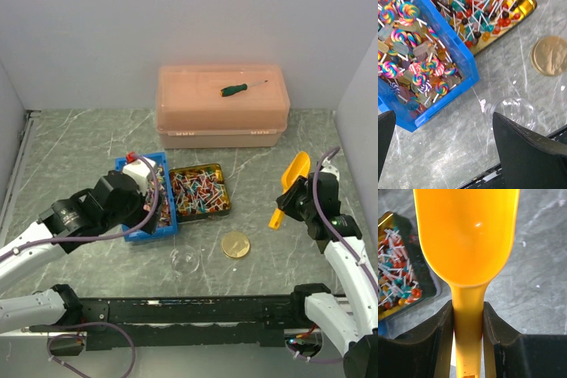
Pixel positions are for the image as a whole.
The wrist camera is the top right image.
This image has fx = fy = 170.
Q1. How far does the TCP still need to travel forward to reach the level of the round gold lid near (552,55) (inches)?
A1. 8.2 in

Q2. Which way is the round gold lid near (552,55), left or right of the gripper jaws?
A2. right

